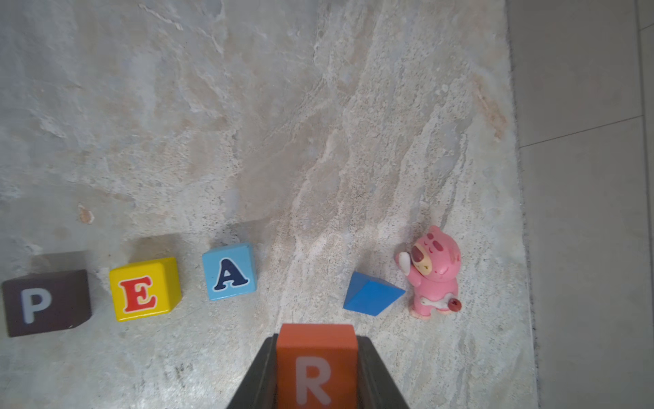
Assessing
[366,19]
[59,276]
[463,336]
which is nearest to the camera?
[59,276]

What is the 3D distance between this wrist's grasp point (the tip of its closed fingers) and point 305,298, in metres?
0.082

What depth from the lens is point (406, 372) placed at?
0.196 meters

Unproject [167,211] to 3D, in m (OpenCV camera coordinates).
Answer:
(-0.102, -0.004, 0.155)

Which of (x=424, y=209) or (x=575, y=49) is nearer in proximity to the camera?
(x=424, y=209)

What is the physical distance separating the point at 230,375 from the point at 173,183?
133 mm

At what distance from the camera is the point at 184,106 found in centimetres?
15.6

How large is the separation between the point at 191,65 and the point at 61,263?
0.145 meters

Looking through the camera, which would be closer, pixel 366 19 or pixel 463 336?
pixel 366 19

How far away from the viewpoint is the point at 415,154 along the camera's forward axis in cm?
19.4

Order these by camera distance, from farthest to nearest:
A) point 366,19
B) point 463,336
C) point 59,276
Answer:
point 463,336
point 366,19
point 59,276

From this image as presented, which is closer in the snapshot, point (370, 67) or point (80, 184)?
point (80, 184)

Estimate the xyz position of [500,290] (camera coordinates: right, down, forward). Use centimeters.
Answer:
(17.3, 6.5, 21.6)

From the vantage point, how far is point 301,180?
0.174m

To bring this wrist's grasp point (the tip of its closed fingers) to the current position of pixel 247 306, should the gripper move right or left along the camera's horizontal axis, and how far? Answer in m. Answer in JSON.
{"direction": "left", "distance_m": 0.051}

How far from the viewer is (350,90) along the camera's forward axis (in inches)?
7.11

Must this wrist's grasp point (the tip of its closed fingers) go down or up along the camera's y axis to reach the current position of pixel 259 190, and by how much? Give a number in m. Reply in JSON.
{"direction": "up", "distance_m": 0.069}

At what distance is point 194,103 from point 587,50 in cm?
34.5

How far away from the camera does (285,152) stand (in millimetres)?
171

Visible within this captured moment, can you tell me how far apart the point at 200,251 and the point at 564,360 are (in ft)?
1.252

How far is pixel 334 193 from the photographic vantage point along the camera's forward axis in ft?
0.588

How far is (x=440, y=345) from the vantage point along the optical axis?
0.665ft

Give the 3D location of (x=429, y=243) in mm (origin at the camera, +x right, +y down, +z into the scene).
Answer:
(83, 19, 170)

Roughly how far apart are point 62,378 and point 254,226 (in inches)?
5.83

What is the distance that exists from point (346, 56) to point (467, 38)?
117 mm

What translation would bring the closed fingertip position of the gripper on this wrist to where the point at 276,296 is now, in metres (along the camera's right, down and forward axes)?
(-0.031, 0.005, 0.076)

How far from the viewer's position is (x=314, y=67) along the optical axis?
174mm
